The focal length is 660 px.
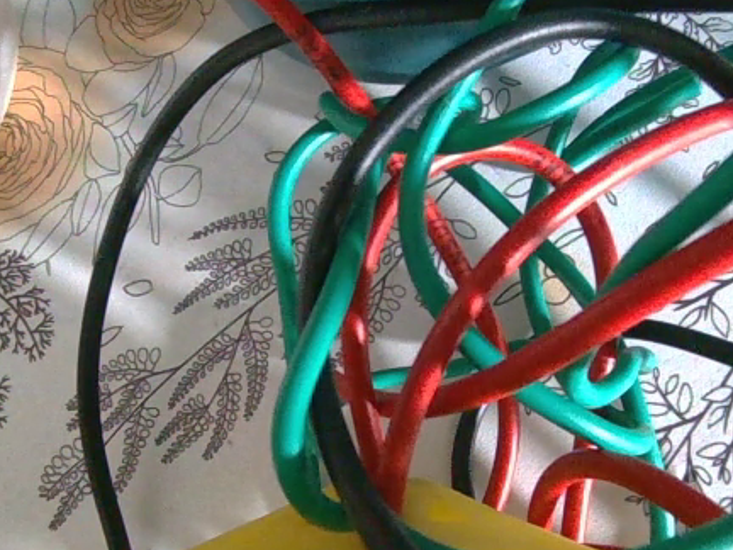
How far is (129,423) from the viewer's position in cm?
11.4

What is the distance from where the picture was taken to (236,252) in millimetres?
119

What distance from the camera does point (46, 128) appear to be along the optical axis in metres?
0.13

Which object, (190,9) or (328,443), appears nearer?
(328,443)

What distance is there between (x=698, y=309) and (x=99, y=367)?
101 mm

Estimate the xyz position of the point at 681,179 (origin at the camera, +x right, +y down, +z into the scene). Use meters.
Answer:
(0.052, -0.016, 0.108)

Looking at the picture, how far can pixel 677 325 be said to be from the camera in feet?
0.34

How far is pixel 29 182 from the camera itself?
5.12 inches

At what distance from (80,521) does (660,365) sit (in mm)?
98

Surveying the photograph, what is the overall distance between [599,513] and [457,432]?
2.4 centimetres

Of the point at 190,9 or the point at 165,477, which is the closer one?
the point at 165,477

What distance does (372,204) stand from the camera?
7.4 cm

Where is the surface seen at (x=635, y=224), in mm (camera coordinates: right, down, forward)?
(44, -8, 107)

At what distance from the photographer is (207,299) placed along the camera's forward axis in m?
0.12

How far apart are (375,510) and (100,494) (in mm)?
67

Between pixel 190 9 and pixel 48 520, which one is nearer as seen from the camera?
pixel 48 520

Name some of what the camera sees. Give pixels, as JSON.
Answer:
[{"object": "thin red cable", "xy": [392, 479]}]

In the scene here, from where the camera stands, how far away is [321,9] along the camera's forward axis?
0.09 meters
